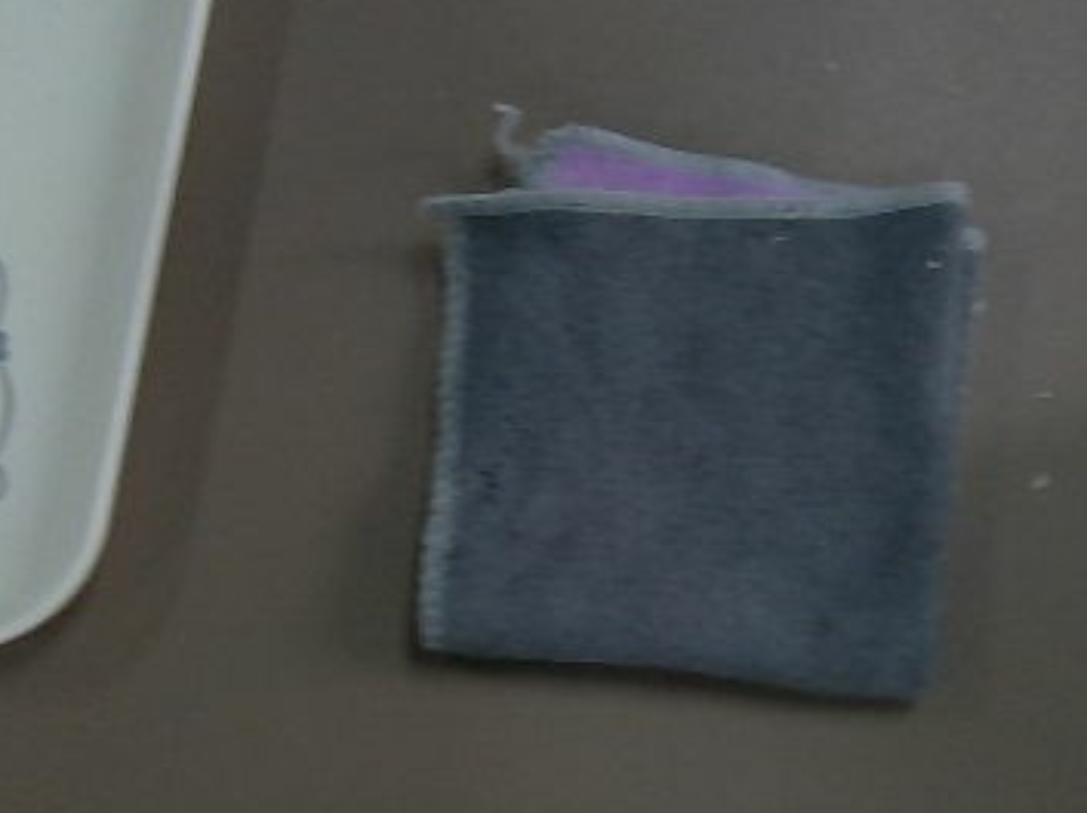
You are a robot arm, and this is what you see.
Q1. How broad is the grey cloth? Tell me briefly.
A1. In reality, the grey cloth is 12.3 centimeters wide.

Q2. Estimate how far from the lens the grey cloth is. Tell me briefly.
A2. Along the camera's viewing axis, the grey cloth is 34.4 centimeters out.

